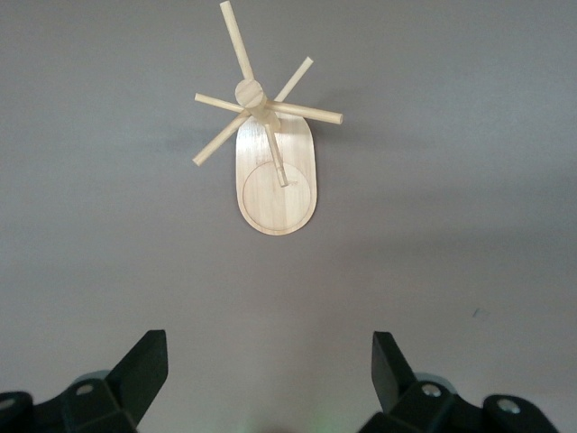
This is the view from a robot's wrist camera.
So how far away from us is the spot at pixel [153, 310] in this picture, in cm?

65.2 centimeters.

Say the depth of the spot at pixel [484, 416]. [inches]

3.9 inches.

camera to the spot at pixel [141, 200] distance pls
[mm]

618 millimeters.

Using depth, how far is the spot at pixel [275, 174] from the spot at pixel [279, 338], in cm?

30.7 centimeters.

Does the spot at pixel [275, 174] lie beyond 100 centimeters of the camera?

No.

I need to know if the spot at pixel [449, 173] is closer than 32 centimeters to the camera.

No.

